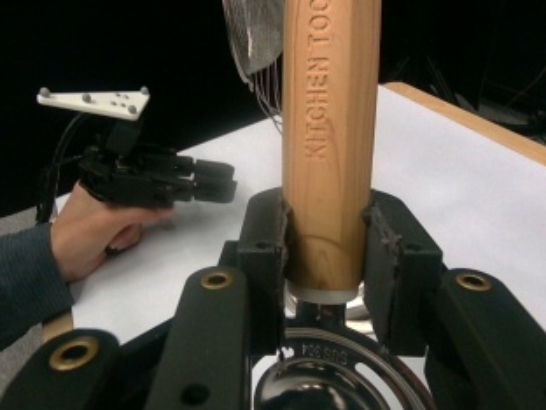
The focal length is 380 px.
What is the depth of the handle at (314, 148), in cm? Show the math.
Physical span ≈ 2.2 cm
Endpoints: (282, 147), (371, 150)
Span in the image = √((371 - 282)² + (150 - 147)²) = 89 px
Depth = focal length × physical span / span in the image = 380 × 2.2 / 89 = 9.4 cm
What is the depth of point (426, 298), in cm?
7.4
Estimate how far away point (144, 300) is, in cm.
35.1
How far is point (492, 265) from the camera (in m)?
0.328
